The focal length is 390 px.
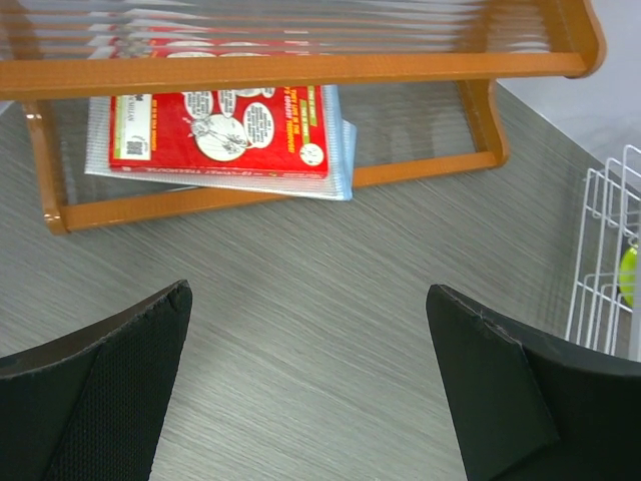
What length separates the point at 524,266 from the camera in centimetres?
49.5

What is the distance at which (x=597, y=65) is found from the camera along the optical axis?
36.0 centimetres

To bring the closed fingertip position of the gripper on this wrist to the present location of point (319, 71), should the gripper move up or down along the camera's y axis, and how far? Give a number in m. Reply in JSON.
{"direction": "up", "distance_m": 0.136}

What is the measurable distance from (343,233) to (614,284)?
0.405m

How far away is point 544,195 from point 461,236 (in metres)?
0.158

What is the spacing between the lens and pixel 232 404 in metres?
0.355

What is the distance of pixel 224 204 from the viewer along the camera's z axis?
365 millimetres

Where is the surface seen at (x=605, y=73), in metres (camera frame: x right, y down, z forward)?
(0.344, -0.205, 0.471)

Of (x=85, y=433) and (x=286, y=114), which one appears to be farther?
(x=286, y=114)

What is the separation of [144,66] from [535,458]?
259 mm

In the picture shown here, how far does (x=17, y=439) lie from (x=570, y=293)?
23.09 inches

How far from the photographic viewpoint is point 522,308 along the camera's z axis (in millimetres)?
481

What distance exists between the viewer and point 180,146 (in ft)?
1.137

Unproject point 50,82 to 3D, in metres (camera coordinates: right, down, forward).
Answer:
(-0.149, -0.088, 0.214)

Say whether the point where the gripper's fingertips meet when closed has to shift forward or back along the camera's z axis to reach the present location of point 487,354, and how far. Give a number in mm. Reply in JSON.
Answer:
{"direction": "back", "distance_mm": 49}

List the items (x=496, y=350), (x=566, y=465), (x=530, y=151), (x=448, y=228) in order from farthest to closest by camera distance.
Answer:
(x=530, y=151) > (x=448, y=228) > (x=496, y=350) > (x=566, y=465)

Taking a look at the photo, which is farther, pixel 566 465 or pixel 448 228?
pixel 448 228

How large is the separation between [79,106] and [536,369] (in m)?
0.407

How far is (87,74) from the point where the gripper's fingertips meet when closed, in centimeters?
18.6

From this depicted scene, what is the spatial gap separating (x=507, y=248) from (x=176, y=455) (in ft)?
1.406

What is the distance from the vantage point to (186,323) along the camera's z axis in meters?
0.147

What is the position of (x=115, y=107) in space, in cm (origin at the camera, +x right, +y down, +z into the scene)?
(-17.8, -11.6, 33.6)

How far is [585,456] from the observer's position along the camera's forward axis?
68 millimetres

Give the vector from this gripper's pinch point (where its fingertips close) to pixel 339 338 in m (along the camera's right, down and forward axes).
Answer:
(0.021, 0.079, 0.250)

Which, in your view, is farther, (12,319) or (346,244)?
(346,244)

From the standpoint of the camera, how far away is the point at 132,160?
1.087ft

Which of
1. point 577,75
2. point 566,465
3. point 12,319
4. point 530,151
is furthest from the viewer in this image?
point 530,151
